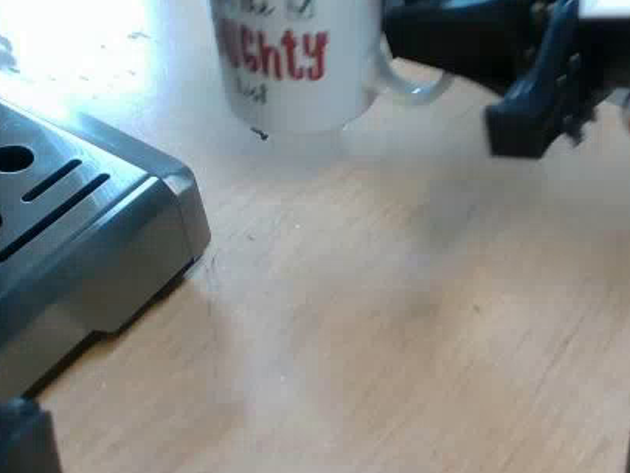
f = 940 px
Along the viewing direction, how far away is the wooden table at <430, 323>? Approx. 44.0 centimeters.
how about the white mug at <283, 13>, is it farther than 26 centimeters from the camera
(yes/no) Yes.
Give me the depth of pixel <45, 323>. Approx. 36.1 centimeters.
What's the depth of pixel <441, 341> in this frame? Approx. 43.2 centimeters.
